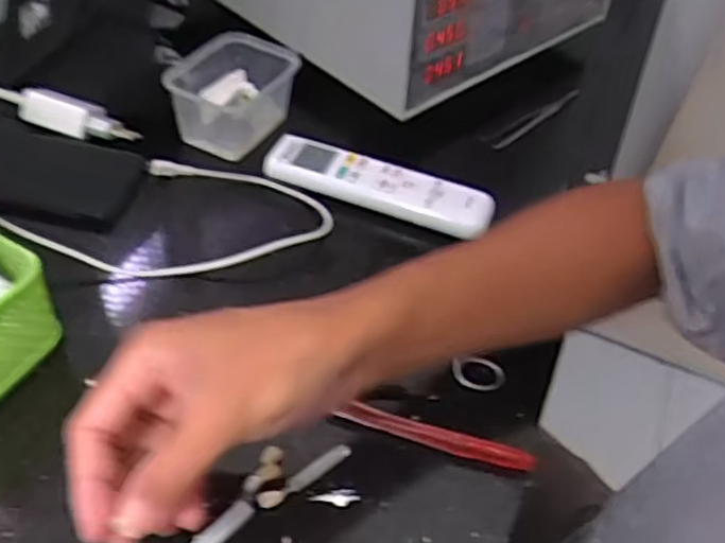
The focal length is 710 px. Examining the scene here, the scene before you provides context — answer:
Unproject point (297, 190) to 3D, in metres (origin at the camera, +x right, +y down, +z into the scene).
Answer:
(-0.052, -0.065, 0.564)

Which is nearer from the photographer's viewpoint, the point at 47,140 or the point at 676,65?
the point at 47,140

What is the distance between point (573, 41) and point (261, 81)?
337 mm

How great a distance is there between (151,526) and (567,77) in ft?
2.14

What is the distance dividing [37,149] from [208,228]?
147 mm

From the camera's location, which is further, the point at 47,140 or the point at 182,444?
the point at 47,140

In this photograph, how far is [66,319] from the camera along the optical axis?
1.399 feet

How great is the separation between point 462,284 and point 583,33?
20.20 inches

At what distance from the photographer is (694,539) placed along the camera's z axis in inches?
12.88

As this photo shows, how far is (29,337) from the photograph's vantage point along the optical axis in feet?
1.28

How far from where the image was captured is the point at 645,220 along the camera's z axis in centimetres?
39.9

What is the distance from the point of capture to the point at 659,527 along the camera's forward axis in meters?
0.37

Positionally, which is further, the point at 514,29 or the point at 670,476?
the point at 514,29

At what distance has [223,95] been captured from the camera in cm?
61.0

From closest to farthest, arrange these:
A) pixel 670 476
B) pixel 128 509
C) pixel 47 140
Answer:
pixel 128 509 → pixel 670 476 → pixel 47 140

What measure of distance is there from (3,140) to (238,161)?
18.1cm

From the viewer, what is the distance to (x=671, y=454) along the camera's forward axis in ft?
1.24

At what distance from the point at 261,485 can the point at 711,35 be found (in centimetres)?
88.7

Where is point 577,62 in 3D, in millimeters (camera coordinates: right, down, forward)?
(231, -225, 766)

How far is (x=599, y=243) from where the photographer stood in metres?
0.39

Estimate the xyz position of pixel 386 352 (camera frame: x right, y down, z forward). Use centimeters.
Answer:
(1.1, 3.7, 32.3)

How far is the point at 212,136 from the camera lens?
1.984 feet

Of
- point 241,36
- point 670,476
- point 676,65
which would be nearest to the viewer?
point 670,476
